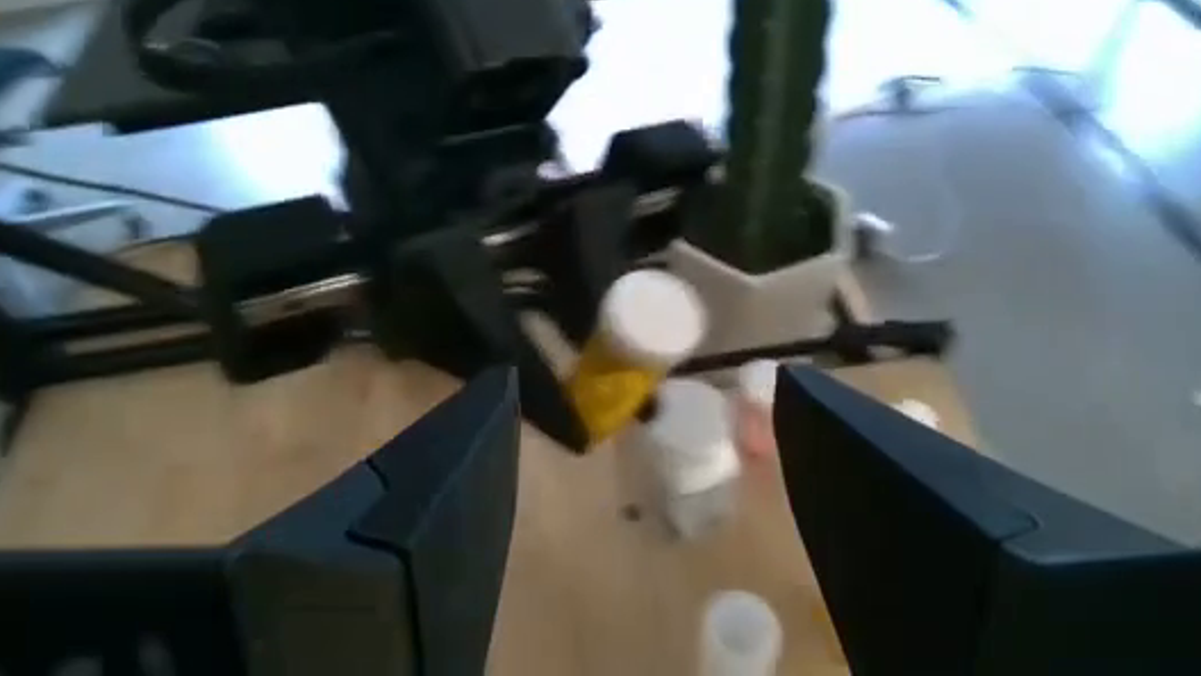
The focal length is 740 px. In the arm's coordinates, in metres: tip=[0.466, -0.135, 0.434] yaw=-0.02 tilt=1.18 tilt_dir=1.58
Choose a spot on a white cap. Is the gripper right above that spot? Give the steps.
White cap: at (653, 312)
Spot straight below the gripper: below the picture
Offset right in the picture ≈ 0.004 m
Offset up in the picture ≈ 0.093 m
Picture right, in the arm's axes = (cos(yaw), sin(yaw)) = (cos(-0.02), sin(-0.02)) = (1.000, -0.020)
Picture up, in the arm's axes = (-sin(yaw), cos(yaw)) = (0.020, 1.000)
Move = offset right × picture right + offset up × picture up = 0.004 × (1.000, -0.020) + 0.093 × (0.020, 1.000) = (0.006, 0.093) m
Goal = tip + move = (0.466, -0.135) + (0.006, 0.093) = (0.472, -0.042) m
Length of the move = √(0.006² + 0.093²) = 0.093 m
Lined up (within 0.02 m)? 0.093 ≥ 0.02, so no
